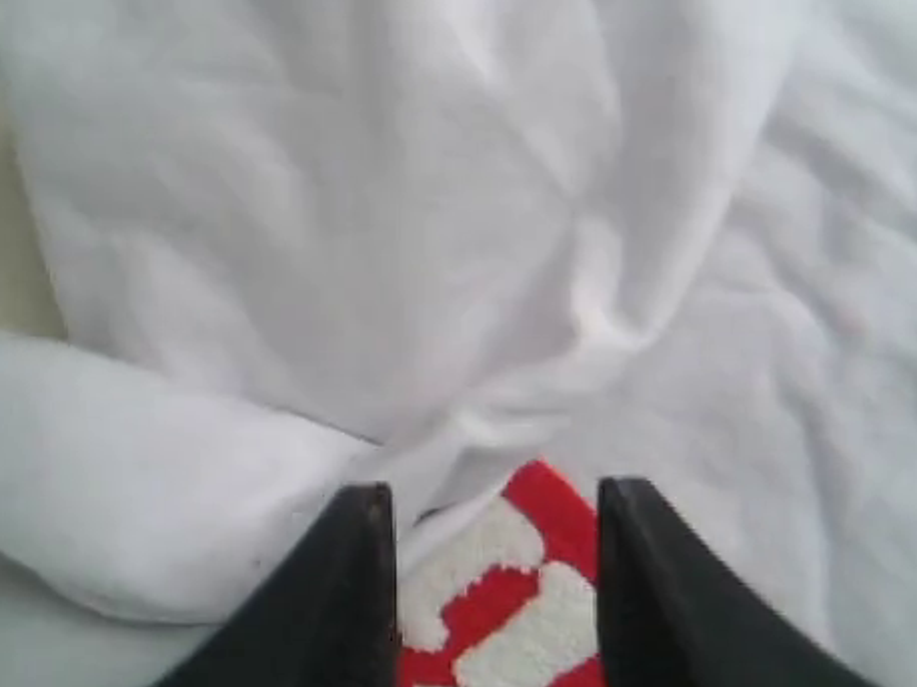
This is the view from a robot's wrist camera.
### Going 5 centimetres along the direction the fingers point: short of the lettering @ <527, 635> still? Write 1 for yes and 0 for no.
1

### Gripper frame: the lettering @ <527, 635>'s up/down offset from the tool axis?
Should be 7.0 centimetres down.

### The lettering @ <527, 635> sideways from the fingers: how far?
0.8 centimetres to the right, approximately.

